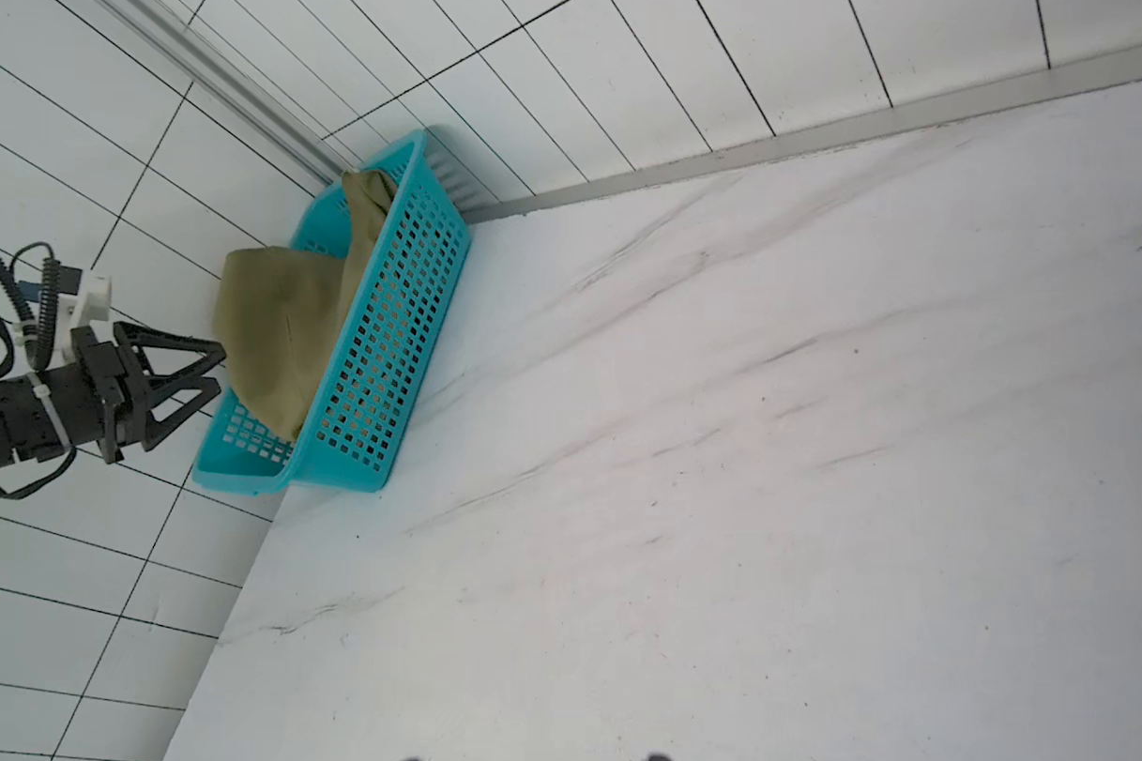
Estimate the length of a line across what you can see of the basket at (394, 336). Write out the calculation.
Real span: about 31.5 cm
Opposite edges: (283, 489), (425, 153)
Span in pixels = sqrt((425 - 283)^2 + (489 - 153)^2) = 365 px
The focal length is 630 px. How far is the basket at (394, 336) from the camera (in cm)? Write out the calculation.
Distance from the camera = focal length * real span / span in pixels = 630 * 31.5 / 365 = 54.4 cm
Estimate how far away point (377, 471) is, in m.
0.578
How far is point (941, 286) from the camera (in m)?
0.317
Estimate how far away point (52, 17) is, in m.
0.592
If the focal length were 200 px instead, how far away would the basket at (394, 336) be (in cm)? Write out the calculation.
Distance from the camera = focal length * real span / span in pixels = 200 * 31.5 / 365 = 17.3 cm
